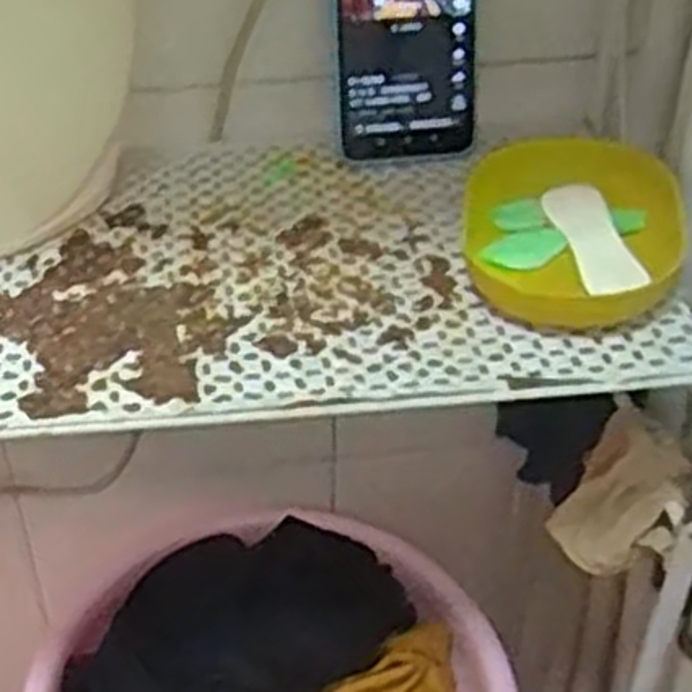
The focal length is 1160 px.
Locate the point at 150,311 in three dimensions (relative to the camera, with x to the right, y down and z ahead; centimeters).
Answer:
(-9.8, -1.7, 57.9)

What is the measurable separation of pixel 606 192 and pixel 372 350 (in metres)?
0.181

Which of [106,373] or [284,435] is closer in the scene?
[106,373]

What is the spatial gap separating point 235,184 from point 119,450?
0.262m

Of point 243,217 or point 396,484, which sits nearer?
point 243,217

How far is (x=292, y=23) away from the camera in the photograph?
706 mm

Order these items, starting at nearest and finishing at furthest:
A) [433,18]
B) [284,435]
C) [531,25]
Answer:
[433,18], [531,25], [284,435]

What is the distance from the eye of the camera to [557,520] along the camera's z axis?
721 mm

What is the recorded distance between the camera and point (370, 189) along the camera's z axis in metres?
0.680

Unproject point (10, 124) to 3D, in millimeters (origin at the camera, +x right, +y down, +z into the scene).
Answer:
(-172, -114, 586)

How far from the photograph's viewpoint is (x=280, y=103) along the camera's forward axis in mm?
738

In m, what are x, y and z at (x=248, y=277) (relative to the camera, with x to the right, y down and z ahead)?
(-0.051, -0.036, 0.602)

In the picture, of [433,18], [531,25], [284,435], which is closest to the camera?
[433,18]

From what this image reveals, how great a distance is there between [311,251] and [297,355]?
0.288ft

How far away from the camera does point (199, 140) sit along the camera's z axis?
72.2 centimetres

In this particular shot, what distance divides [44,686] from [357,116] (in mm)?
462

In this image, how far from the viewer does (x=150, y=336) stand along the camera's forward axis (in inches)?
22.26

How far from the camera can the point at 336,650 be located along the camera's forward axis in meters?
0.781

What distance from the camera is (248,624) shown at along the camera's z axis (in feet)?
2.606

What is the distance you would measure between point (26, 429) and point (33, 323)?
77mm

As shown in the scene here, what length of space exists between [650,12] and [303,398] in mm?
341

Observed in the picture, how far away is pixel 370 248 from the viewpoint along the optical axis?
635 mm

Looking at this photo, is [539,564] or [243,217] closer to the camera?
[243,217]
